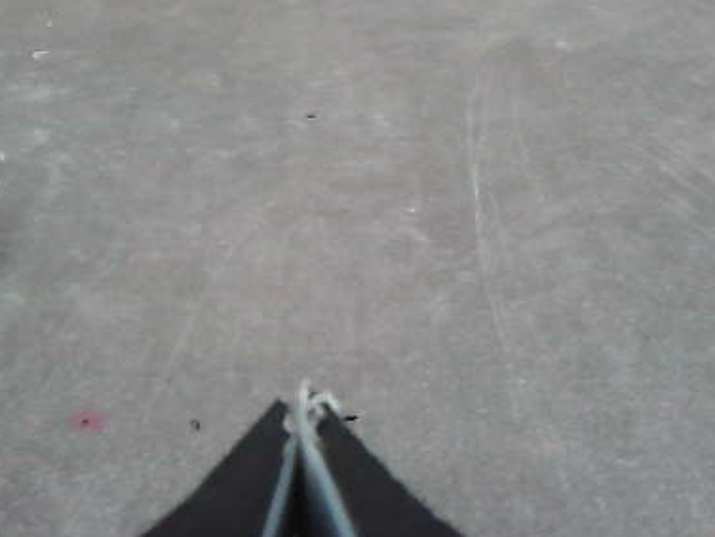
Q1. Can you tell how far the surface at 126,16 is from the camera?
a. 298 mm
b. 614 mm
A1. b

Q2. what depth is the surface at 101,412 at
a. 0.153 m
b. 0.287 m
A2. b

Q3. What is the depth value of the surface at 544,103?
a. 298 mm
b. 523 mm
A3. b

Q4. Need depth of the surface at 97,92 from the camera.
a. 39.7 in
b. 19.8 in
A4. b

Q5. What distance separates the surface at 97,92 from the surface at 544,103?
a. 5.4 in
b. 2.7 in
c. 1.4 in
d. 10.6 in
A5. d

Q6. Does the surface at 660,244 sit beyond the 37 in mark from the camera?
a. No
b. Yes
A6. a

